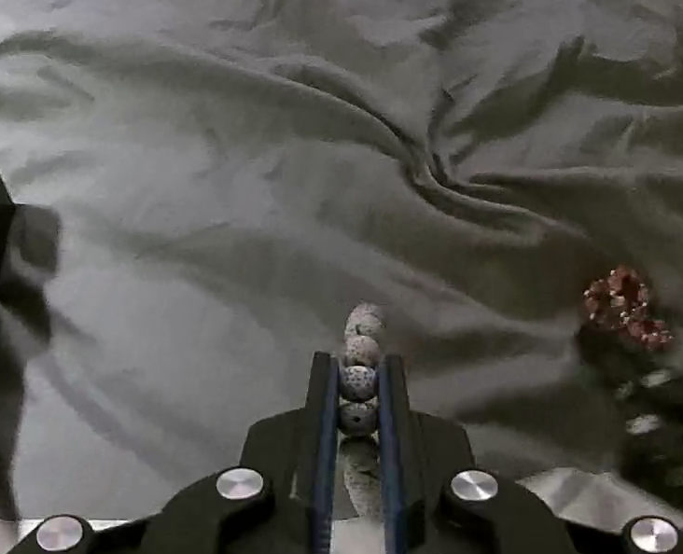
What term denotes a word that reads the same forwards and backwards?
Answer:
A palindrome.
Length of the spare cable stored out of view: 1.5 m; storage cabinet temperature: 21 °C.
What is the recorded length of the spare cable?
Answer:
The recorded length of the spare cable is 1.5 m.
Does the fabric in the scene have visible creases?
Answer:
Yes, the fabric is visibly creased.
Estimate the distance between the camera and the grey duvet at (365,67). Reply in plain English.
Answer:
In camera coordinates, the grey duvet at (365,67) has a depth of 27.2 cm.
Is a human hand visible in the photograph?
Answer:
No, no human hand is visible.
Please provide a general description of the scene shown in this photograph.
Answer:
A dark gripper with blue-lined jaws extends from the bottom of the view and holds a string of pale, speckled beads. Beneath it lies a wrinkled grey cloth. A cluster of reddish beads rests near the right edge, and dark objects are partly visible at both sides.
